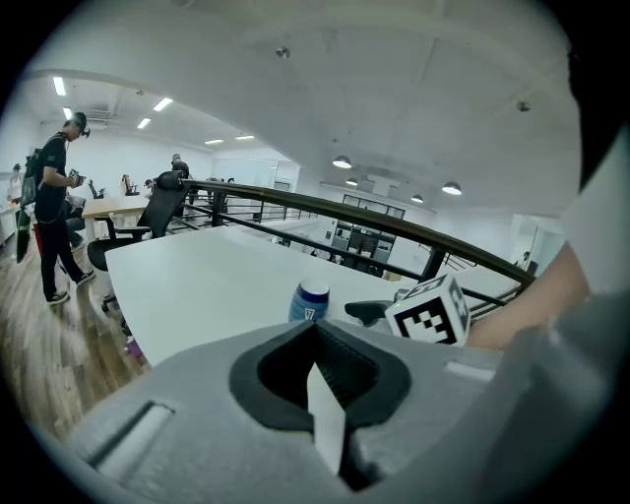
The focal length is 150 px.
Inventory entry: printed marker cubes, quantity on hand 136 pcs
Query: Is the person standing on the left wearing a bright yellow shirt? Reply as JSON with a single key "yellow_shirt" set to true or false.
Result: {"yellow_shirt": false}
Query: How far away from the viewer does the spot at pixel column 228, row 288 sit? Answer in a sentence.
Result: Judging by eye, the spot at pixel column 228, row 288 is 33.1cm from the camera.
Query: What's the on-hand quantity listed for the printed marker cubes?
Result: The entry lists 136 pcs on hand.
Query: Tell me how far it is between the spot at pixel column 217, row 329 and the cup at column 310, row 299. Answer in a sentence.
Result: The distance from the spot at pixel column 217, row 329 to the cup at column 310, row 299 is 18.0cm.
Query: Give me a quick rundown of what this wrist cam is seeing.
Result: It's a fisheye view of a bright, open office-like space with white walls, a wood-look floor and ceiling lights. A gripper fills the bottom of the frame in front of a white table, next to a dark railing. A person in dark clothes stands on the left, with a black office chair nearby.
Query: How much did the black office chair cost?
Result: The photo doesn't show what the chair cost, so I can't tell.
